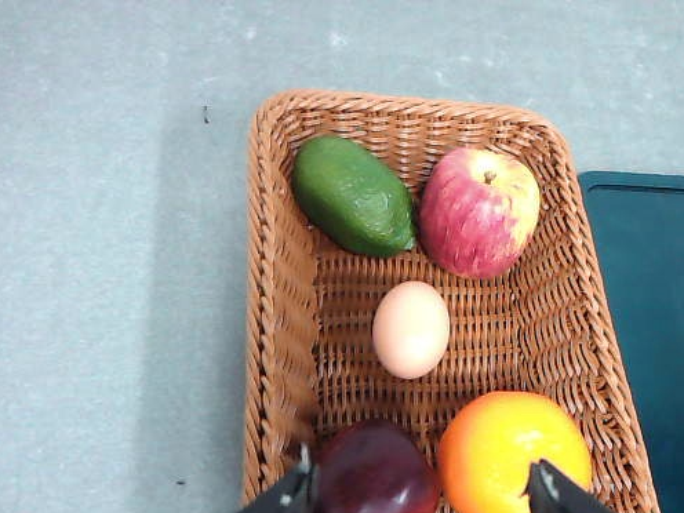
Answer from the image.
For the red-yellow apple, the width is 7 centimeters.
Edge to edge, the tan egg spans 4 centimeters.
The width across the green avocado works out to 5 centimeters.
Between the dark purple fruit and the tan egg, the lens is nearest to the dark purple fruit.
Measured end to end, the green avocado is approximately 9 centimeters.
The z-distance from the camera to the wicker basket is 32 centimeters.
